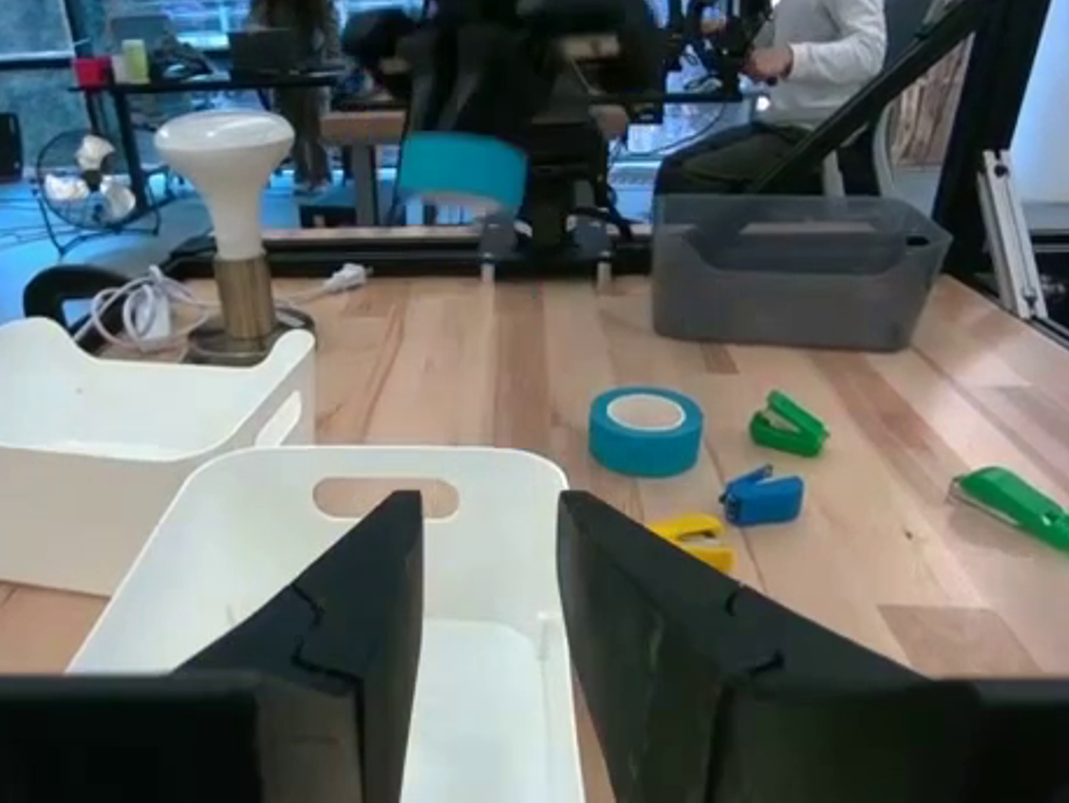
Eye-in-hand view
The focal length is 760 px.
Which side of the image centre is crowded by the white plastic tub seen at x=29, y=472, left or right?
Left.

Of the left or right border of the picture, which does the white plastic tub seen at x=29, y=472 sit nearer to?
Left.

